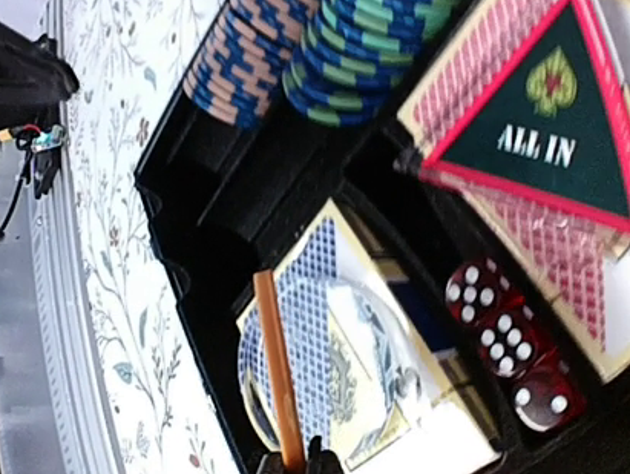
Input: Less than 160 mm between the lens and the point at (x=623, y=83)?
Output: Yes
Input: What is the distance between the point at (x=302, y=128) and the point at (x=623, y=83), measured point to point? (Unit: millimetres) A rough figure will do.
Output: ~118 mm
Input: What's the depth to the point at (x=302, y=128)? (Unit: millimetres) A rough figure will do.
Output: ~189 mm
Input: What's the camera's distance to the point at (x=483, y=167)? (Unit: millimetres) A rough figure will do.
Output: ~119 mm
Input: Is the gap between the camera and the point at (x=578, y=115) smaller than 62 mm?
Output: No
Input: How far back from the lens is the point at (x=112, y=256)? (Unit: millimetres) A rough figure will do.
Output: ~345 mm
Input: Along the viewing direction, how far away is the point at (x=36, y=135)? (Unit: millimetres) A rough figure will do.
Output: ~492 mm
